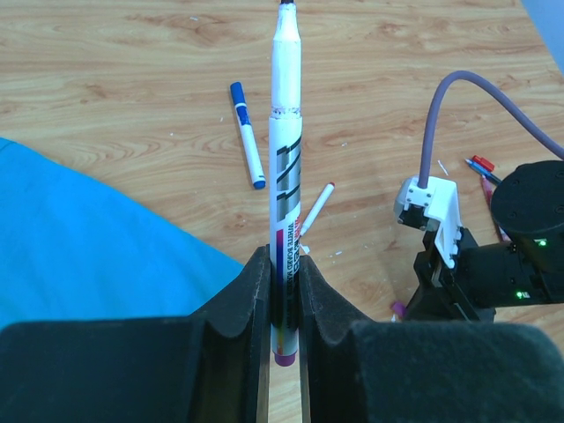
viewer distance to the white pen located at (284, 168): 10.4cm
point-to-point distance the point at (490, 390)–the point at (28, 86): 48.9cm
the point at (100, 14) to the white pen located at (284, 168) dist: 47.1cm
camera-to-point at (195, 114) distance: 42.2cm
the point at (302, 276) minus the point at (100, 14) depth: -32.0cm
